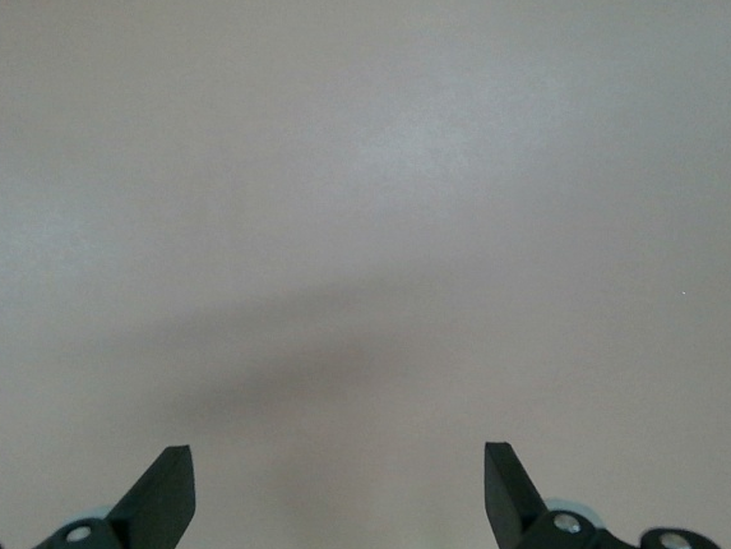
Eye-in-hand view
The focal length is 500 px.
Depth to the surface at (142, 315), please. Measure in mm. The depth is 651 mm.
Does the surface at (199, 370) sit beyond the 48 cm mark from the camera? yep
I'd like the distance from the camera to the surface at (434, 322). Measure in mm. 634 mm, roughly.
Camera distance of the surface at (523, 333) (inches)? Maybe 24.9 in.
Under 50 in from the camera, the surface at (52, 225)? yep
